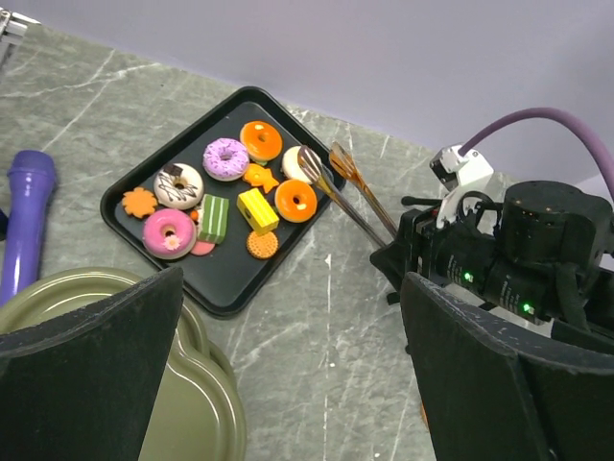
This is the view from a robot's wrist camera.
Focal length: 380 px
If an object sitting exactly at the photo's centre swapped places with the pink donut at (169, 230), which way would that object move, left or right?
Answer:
left
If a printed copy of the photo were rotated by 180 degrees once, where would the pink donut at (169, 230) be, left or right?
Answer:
right
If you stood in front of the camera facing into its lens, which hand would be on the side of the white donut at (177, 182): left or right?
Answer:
right
